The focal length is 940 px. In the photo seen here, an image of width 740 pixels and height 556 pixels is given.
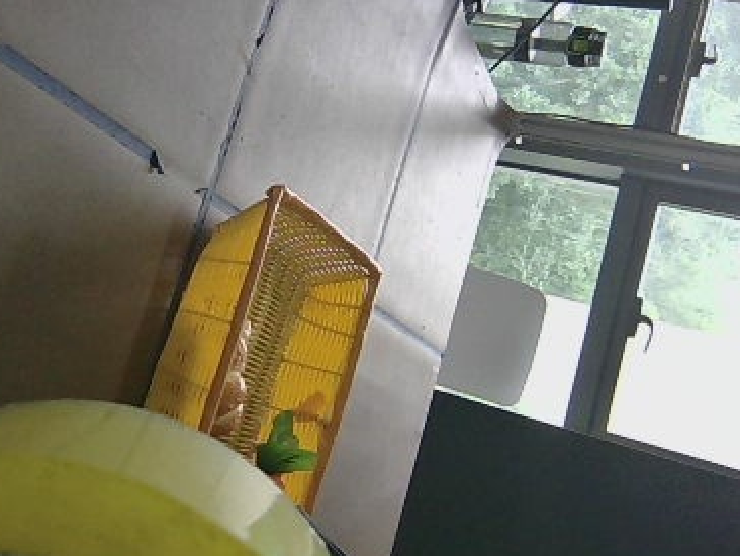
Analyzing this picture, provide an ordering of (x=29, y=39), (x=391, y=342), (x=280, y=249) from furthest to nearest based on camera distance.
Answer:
1. (x=391, y=342)
2. (x=280, y=249)
3. (x=29, y=39)

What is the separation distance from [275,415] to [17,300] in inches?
16.97

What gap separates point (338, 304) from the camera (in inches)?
38.42

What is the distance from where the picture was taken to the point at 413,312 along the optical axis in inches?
52.87

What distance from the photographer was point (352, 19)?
931 millimetres

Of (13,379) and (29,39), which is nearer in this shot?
(29,39)

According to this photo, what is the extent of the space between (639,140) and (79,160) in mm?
1107

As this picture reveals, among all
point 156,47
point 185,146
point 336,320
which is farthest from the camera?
point 336,320

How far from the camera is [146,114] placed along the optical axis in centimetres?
64.8

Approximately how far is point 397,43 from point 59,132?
566 millimetres

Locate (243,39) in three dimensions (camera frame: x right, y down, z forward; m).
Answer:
(-0.102, -0.193, 0.747)

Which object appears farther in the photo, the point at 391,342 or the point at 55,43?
the point at 391,342

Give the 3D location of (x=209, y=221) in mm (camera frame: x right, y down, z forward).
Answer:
(-132, -46, 763)

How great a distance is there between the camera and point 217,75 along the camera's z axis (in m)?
0.721

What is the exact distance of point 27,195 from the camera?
0.552m

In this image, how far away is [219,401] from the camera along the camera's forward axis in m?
0.693

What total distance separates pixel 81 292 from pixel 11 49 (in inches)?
7.14

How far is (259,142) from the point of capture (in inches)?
31.94

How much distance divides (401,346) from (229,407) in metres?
0.591

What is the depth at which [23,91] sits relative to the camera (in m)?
0.529

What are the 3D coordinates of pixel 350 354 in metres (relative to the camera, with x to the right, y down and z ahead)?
(-0.020, 0.078, 0.972)

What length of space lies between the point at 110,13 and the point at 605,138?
108.3 centimetres
